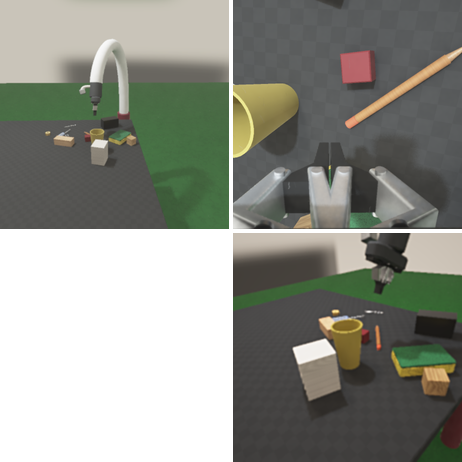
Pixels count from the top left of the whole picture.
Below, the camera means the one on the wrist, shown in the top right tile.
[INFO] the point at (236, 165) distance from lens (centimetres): 33
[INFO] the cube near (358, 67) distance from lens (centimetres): 21
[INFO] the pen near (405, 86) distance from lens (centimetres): 23
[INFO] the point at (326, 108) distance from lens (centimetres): 27
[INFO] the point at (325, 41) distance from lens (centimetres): 25
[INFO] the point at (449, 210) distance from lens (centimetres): 26
